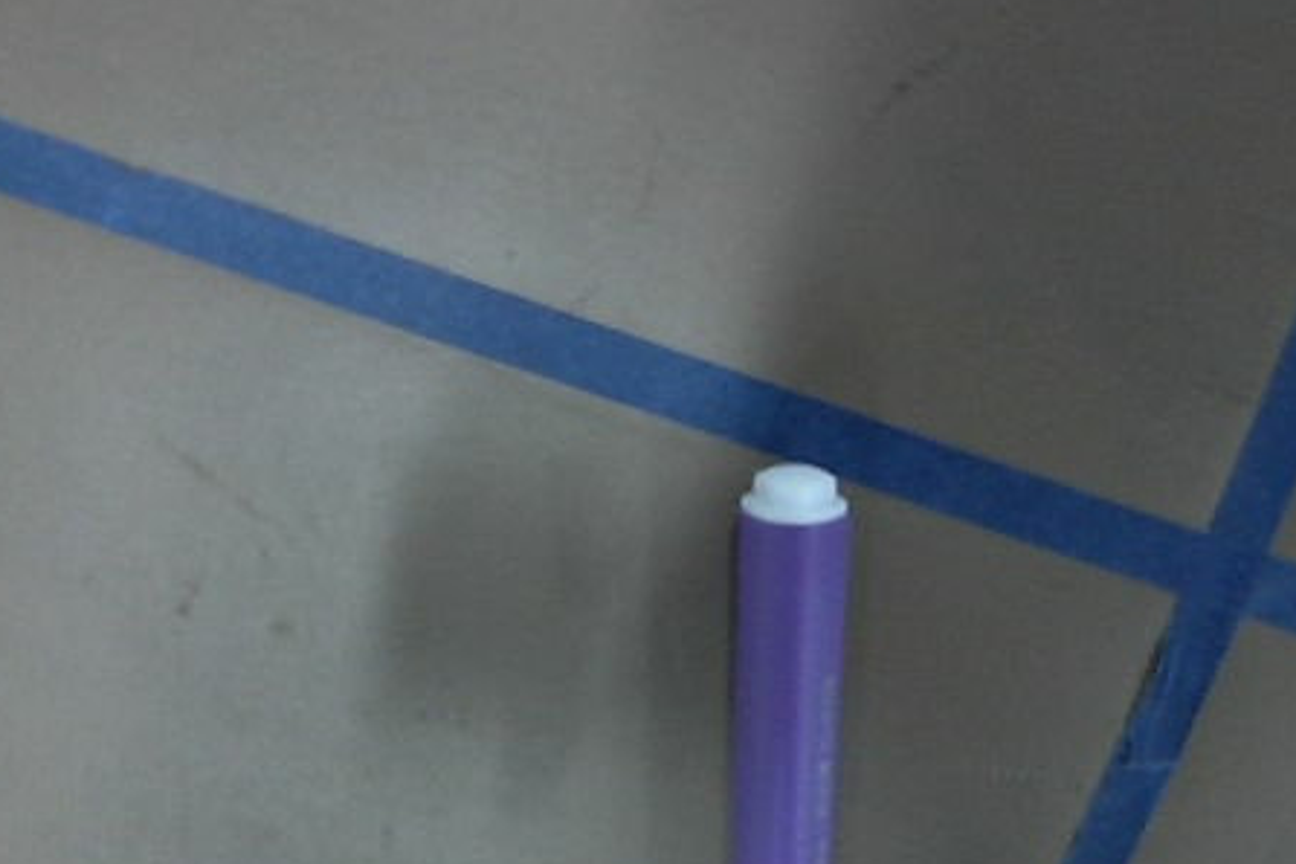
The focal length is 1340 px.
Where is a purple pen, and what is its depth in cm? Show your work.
Position in the image: (795, 526)
Opposite edges: (735, 845), (831, 848)
Apparent size = sqrt((831 - 735)^2 + (848 - 845)^2) = 96 px
True size ≈ 1.5 cm
Distance = focal length * true size / apparent size = 1340 * 1.5 / 96 = 20.9 cm
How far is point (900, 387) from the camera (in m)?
0.199
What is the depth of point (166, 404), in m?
0.201
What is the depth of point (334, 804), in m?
0.215
